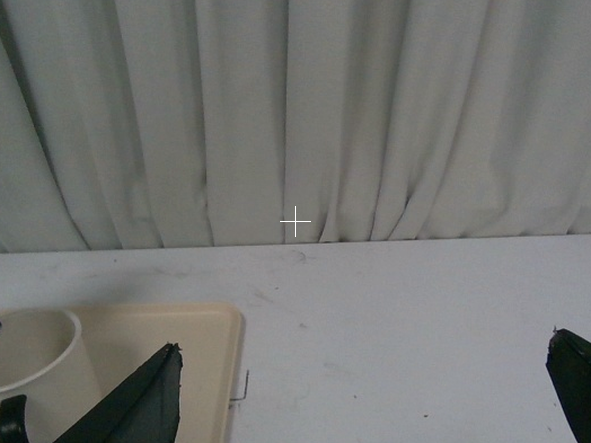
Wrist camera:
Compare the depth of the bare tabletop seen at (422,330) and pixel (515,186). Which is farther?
Pixel (515,186).
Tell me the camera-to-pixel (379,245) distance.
25.0 in.
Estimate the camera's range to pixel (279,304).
20.7 in.
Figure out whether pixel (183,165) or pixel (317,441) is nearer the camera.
Pixel (317,441).
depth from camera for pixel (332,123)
20.6 in.
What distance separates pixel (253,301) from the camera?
20.9 in.
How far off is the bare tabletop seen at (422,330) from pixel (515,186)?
9.8 in.
